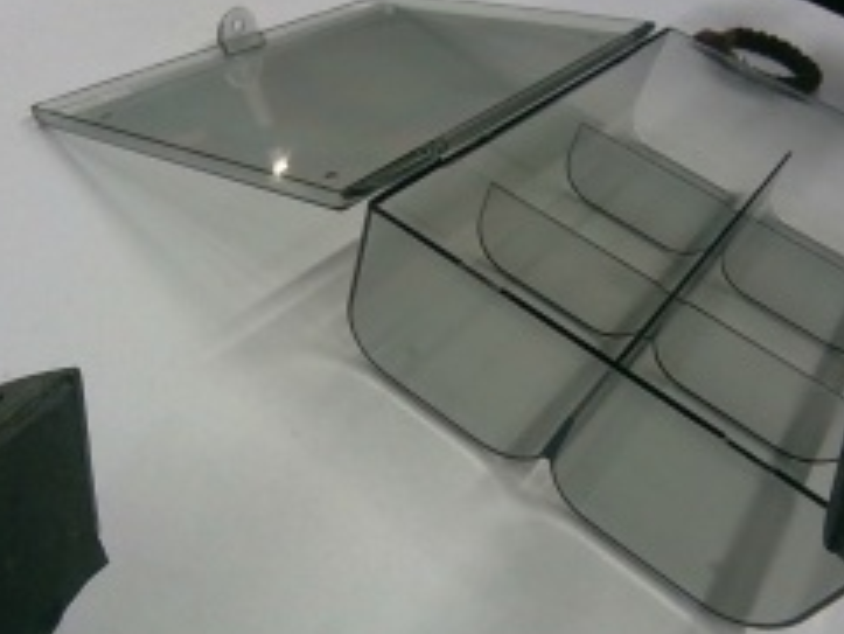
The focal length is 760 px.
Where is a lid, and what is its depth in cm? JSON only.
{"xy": [334, 99], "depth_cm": 27.9}
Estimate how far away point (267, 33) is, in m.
0.302
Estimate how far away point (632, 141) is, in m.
0.305
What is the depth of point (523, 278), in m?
0.232
